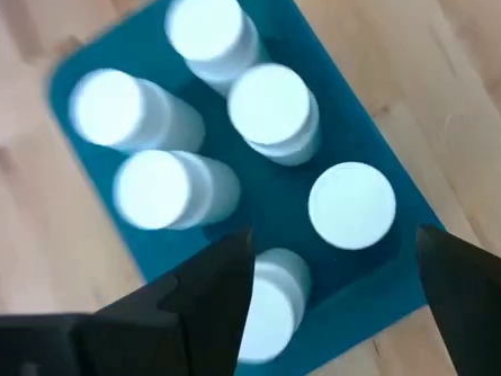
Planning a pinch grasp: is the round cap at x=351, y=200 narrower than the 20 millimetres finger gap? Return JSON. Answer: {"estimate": false}
